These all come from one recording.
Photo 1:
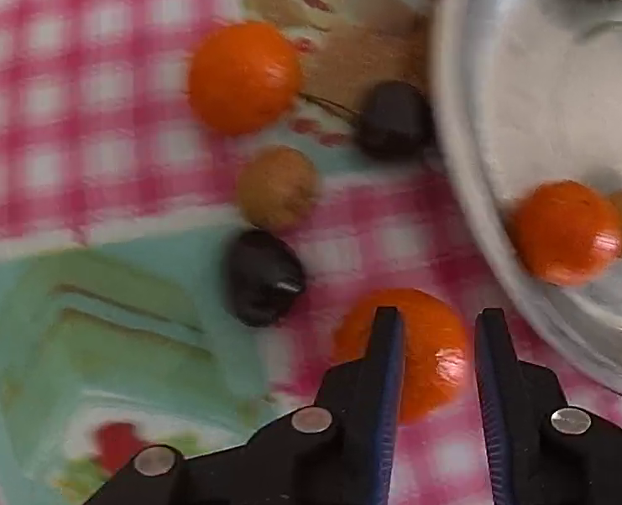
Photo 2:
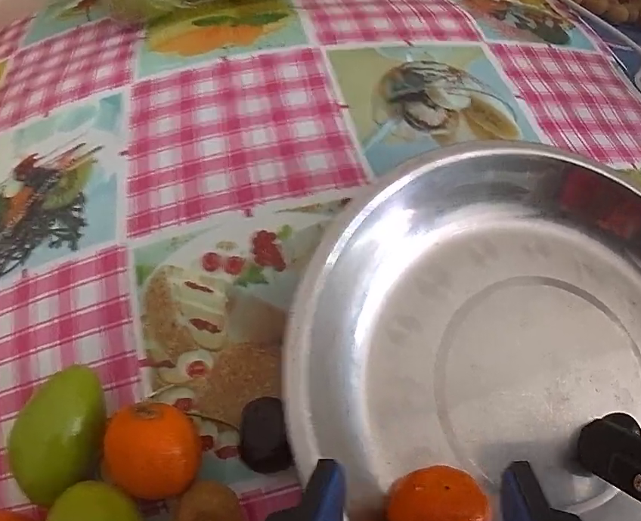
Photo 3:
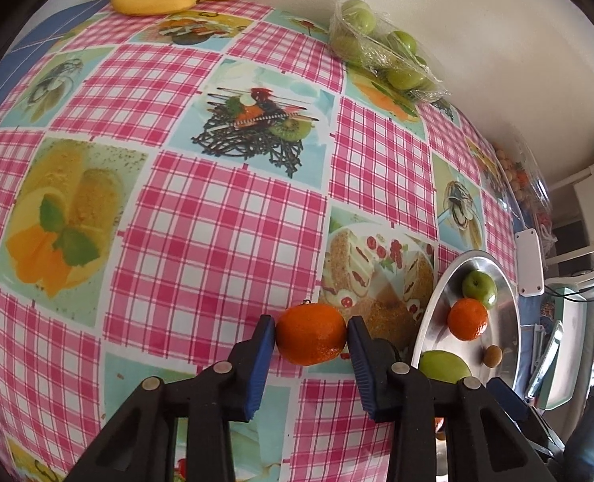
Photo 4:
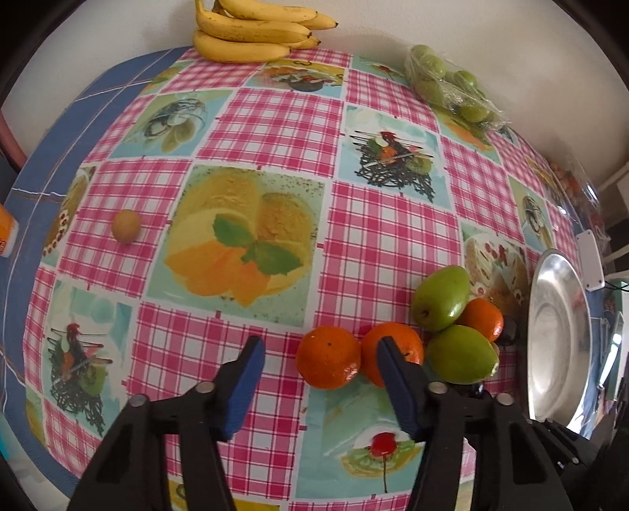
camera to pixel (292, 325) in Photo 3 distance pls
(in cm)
11.2cm.
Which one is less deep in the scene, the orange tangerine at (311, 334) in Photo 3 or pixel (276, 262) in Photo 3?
The orange tangerine at (311, 334) in Photo 3.
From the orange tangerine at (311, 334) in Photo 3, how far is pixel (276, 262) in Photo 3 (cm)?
5.4cm.
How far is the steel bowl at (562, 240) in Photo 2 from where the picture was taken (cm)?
22.3cm.
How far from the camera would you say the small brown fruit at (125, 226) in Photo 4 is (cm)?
13.2cm.
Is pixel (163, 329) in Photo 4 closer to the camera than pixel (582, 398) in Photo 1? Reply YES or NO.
YES.
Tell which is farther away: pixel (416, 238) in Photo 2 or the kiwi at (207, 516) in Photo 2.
Pixel (416, 238) in Photo 2.
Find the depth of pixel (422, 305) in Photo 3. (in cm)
18.5cm.
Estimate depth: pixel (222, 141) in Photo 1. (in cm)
17.4cm.
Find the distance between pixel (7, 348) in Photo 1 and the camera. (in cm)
16.0cm.
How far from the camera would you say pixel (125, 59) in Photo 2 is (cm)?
29.2cm.
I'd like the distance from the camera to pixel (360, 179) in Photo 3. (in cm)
19.5cm.
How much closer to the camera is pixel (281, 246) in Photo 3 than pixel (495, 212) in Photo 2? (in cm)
6.9cm.
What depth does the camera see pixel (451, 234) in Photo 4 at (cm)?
19.5cm.
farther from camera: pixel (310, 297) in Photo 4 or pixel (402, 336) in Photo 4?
Pixel (310, 297) in Photo 4.
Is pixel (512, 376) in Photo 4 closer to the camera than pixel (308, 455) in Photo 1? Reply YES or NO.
NO.
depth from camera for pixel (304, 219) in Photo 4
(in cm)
17.5cm.
